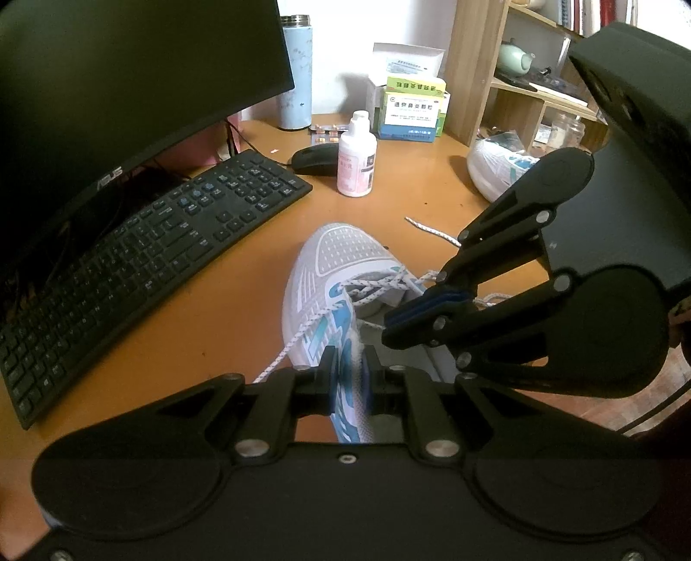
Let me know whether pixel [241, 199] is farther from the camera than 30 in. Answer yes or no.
no
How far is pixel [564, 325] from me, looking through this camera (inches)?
3.7 in
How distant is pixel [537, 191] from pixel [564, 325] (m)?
0.075 m
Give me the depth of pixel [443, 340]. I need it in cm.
14.1 cm
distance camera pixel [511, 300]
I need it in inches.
4.7 in
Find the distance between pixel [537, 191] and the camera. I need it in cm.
13.5 cm
